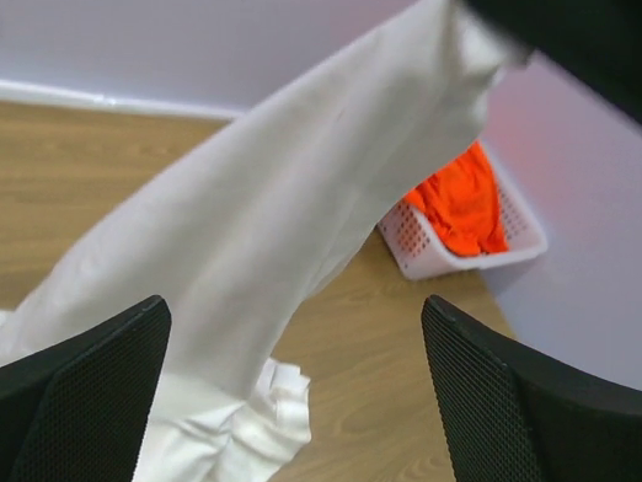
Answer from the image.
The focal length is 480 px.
- front-most of the spot at x=107, y=384, the spot at x=423, y=378: the spot at x=107, y=384
- depth to the spot at x=421, y=462: 0.527 m
- the spot at x=467, y=277 camera distance: 0.768 m
